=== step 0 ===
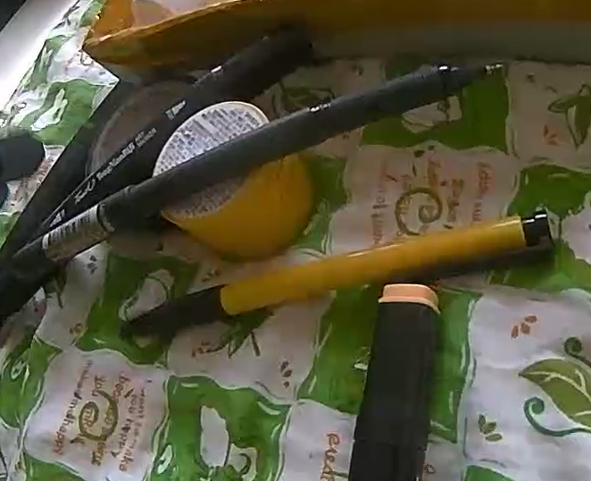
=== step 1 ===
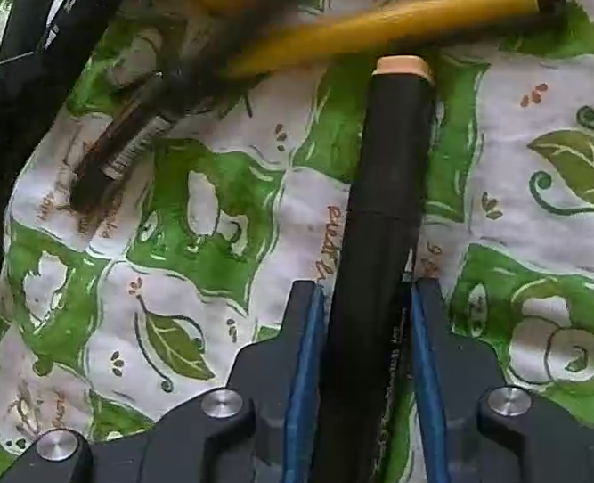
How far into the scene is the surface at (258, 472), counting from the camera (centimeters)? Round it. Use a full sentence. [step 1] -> The camera is separated from the surface at (258, 472) by 7 cm.
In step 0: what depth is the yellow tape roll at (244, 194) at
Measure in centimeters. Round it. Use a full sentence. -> The yellow tape roll at (244, 194) is at a depth of 15 cm.
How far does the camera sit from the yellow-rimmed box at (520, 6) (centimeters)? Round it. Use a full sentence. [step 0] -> From the look of it, the yellow-rimmed box at (520, 6) is 13 cm from the camera.
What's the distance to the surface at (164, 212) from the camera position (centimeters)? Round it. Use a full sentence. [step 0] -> The surface at (164, 212) is at a depth of 15 cm.
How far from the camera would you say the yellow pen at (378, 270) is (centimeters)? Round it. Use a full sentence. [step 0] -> The yellow pen at (378, 270) sits 14 cm from the camera.
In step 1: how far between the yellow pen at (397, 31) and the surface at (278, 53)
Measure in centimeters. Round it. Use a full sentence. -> Measured point to point, the yellow pen at (397, 31) and the surface at (278, 53) are 3 cm apart.
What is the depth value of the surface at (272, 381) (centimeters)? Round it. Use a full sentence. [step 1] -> The estimated depth of the surface at (272, 381) from the camera is 9 cm.
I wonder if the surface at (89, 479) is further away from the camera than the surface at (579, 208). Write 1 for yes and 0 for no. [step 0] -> 1
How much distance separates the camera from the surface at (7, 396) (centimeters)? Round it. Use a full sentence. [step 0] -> The surface at (7, 396) lies at roughly 18 cm from the camera.
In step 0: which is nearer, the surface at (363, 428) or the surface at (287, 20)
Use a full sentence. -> Of the surface at (363, 428) and the surface at (287, 20), nearest the camera position is the surface at (363, 428).
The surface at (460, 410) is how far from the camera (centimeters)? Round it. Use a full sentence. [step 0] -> The distance from the camera to the surface at (460, 410) is 11 cm.
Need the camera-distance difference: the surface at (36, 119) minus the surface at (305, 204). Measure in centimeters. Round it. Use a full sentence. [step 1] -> Relative to the surface at (305, 204), the surface at (36, 119) is further back by 3 cm.
